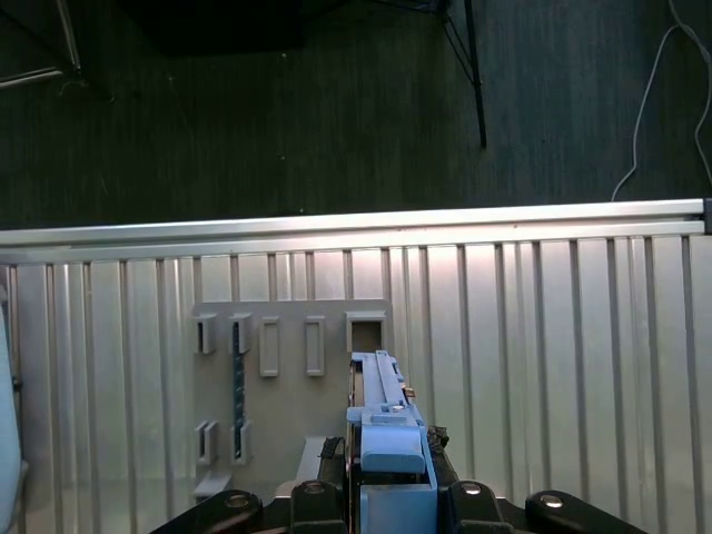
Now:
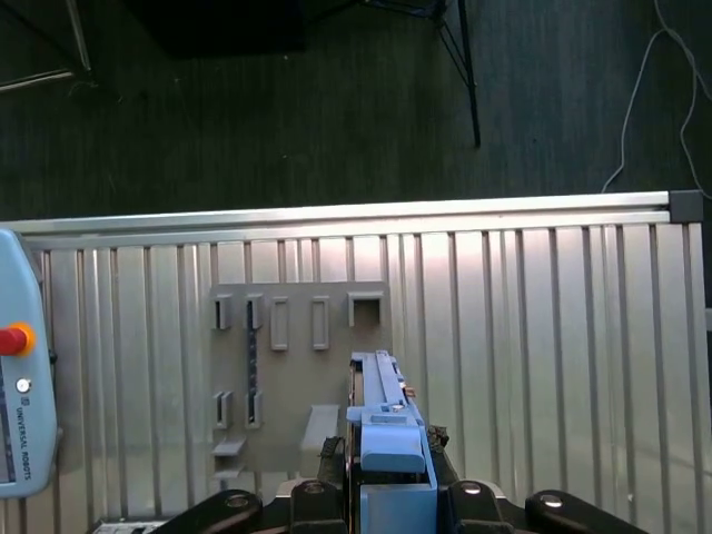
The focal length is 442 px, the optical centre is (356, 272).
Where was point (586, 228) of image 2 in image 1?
[612, 240]
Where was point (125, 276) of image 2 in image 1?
[99, 293]
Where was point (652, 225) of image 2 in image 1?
[685, 236]
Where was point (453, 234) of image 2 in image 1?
[463, 246]
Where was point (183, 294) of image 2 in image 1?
[163, 313]
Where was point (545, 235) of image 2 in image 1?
[566, 247]
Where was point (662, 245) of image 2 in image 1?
[696, 258]
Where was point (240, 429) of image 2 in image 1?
[226, 465]
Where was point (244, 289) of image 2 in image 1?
[230, 309]
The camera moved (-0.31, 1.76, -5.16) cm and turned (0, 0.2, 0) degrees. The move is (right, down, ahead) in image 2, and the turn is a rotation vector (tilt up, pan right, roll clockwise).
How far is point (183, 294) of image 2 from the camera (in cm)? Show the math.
Same point in image 1: (163, 313)
Lens distortion: small
With the camera's turn undone = (163, 313) rotated by (0, -0.2, 0) degrees = (161, 313)
Parallax in x = 161 - 183 = -22 px
Pixels from centre = 161 - 356 = -195 px
Depth = (focal length * move right - pixels from centre * move ahead) / parallax = (442 * (-0.31) - (-195) * (-5.16)) / (-22) = (-137.02 - 1006.2) / (-22) = -1143.22 / (-22) = 52.0 cm
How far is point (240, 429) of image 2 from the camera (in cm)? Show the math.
Same point in image 1: (226, 465)
Lens distortion: small
With the camera's turn undone = (226, 465) rotated by (0, -0.2, 0) degrees = (224, 465)
Parallax in y = 465 - 429 = 36 px
Pixels from centre = 465 - 272 = 193 px
Depth = (focal length * move down - pixels from centre * move ahead) / parallax = (442 * 1.76 - 193 * (-5.16)) / 36 = (777.92 - (-995.88)) / 36 = 1773.8 / 36 = 49.3 cm
